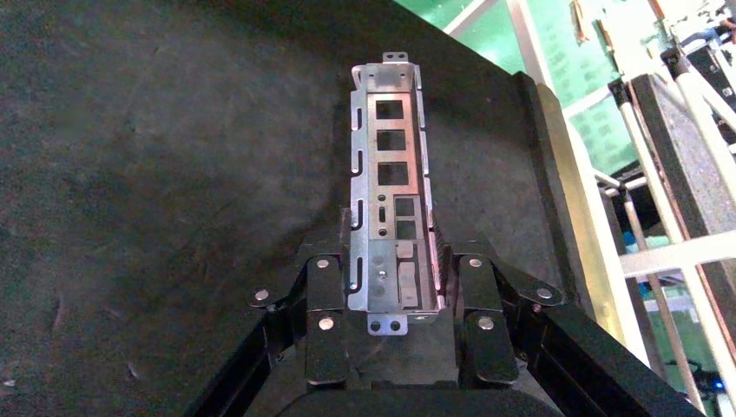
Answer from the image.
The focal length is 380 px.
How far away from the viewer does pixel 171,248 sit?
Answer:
Pixel 171,248 lies at roughly 13.8 centimeters from the camera.
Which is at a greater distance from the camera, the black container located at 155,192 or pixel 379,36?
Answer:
Depth comparison of the black container located at 155,192 and pixel 379,36: the farther is pixel 379,36.
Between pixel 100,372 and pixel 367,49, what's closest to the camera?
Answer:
Comparing pixel 100,372 with pixel 367,49, the nearer to the camera is pixel 100,372.
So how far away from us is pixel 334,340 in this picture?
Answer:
The camera is separated from pixel 334,340 by 9.3 centimeters.
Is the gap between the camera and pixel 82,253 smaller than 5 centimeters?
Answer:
No
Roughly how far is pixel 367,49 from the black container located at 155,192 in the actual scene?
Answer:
Measured point to point, pixel 367,49 and the black container located at 155,192 are 15.6 centimeters apart.
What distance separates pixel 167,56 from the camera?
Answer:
Pixel 167,56 lies at roughly 15.6 centimeters from the camera.
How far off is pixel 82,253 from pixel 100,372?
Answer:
The distance of pixel 100,372 from pixel 82,253 is about 3.8 centimeters.
